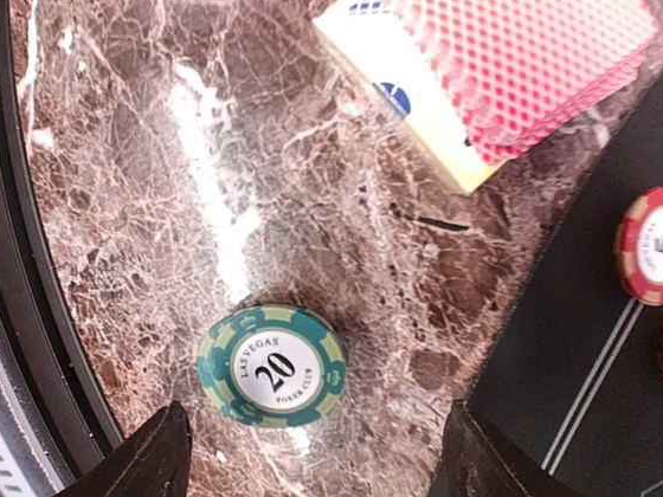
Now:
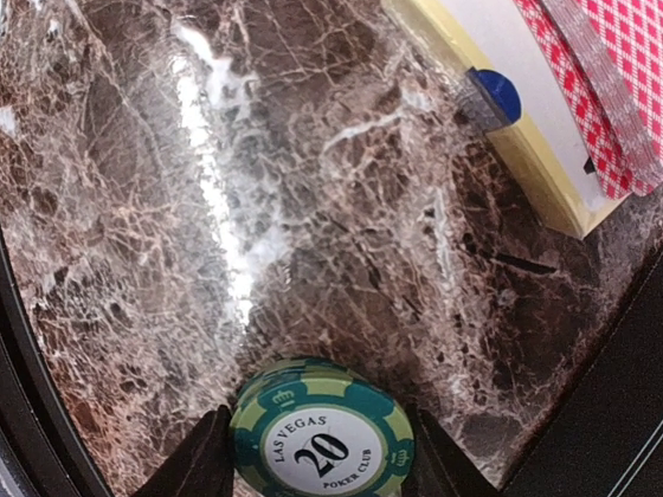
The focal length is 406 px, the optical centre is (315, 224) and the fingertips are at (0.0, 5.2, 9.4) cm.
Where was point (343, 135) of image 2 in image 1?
[297, 137]
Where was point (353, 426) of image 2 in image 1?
[298, 347]
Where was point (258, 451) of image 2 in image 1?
[229, 367]
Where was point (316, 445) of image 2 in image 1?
[271, 362]
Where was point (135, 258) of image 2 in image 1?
[151, 237]
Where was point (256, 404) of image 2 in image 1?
[228, 327]
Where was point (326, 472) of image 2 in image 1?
[278, 388]
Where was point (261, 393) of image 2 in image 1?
[232, 319]
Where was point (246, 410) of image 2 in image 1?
[222, 333]
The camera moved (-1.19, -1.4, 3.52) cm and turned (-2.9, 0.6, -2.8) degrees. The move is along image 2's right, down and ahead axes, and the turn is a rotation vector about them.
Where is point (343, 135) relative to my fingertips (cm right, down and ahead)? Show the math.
Match in image 1: (297, 137)
Lens distortion: small
With the camera's turn undone = (297, 137) rotated by (2.9, -0.6, 2.8) degrees = (297, 114)
Shift in x = 297 - 343 = -46 px
Pixels from centre = 297 - 315 = -18 px
Depth = (focal length * move right - pixels from centre * move ahead) / shift = (406 * (-1.19) - (-18) * 3.52) / (-46) = (-483.14 - (-63.36)) / (-46) = -419.78 / (-46) = 9.1 cm
Right of the camera = (x - centre x) * depth / focal length = (343 - 315) * 9.1 / 406 = 0.6 cm
Down from the camera = (y - centre y) * depth / focal length = (135 - 224) * 9.1 / 406 = -2.0 cm
From the fingertips = (right, down, depth) - fingertips = (0.6, -2.0, 9.1) - (0.0, 5.2, 9.4) = (0.6, -7.2, -0.3) cm
Is that point where the fingertips would close? no
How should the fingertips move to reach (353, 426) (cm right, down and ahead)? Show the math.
Match in image 1: (298, 347)
Lens distortion: too large to triangulate
Depth ≈ 7.7 cm
Right of the camera ≈ 0.8 cm
Down from the camera ≈ 4.2 cm
From the fingertips = (right, down, depth) - fingertips = (0.8, 4.2, 7.7) - (0.0, 5.2, 9.4) = (0.8, -1.0, -1.7) cm
Is that point where the fingertips would close? maybe
